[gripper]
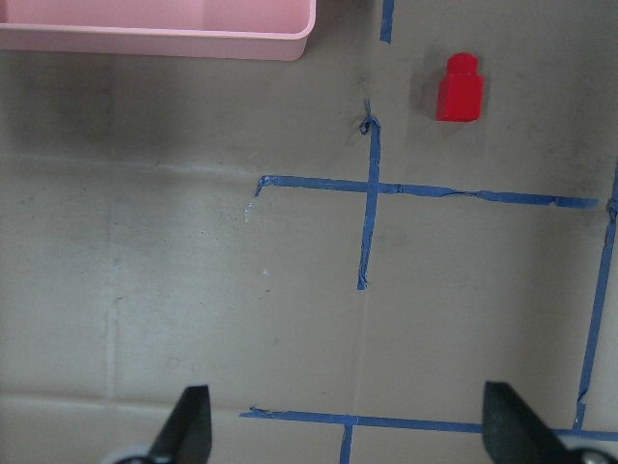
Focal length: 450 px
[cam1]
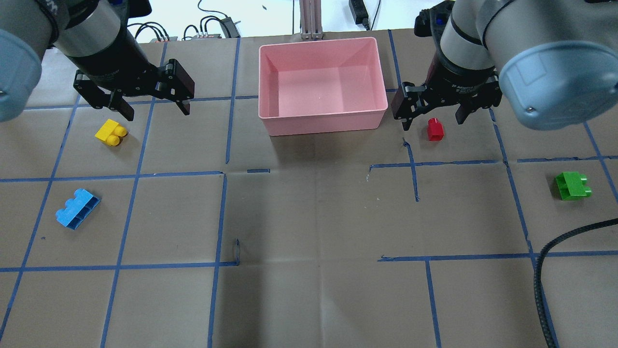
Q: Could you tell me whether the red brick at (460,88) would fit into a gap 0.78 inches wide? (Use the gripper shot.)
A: No.
